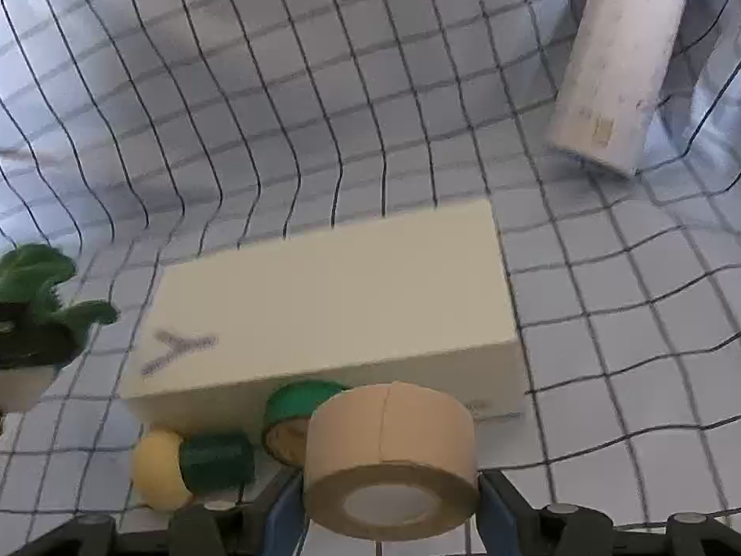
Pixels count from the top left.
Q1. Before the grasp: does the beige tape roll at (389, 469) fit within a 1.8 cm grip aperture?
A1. No.

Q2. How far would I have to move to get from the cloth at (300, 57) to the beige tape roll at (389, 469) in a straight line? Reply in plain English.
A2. The distance separating the cloth at (300, 57) and the beige tape roll at (389, 469) is roughly 33.4 cm.

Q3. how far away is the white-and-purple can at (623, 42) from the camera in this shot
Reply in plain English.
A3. By my estimate, the white-and-purple can at (623, 42) is 28.2 cm from the camera.

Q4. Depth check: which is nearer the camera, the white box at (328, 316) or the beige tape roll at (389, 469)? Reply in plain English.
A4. The white box at (328, 316) and the beige tape roll at (389, 469) differ in depth, and the closer of them is the beige tape roll.

